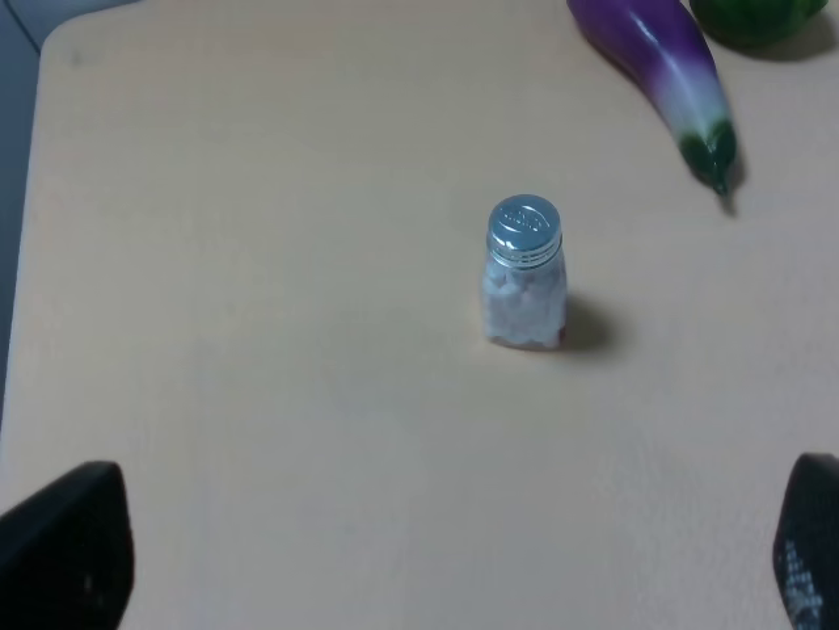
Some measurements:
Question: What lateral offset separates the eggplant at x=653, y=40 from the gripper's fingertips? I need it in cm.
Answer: 12.7 cm right.

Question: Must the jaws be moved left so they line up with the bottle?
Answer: No.

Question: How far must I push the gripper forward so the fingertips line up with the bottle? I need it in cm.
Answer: 22.1 cm.

